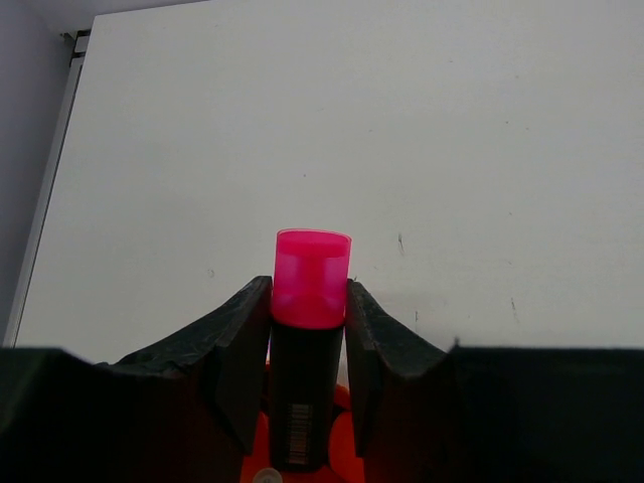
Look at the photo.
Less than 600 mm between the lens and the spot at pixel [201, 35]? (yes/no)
Yes
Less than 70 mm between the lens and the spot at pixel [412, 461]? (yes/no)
Yes
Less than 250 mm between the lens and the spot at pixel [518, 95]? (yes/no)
No
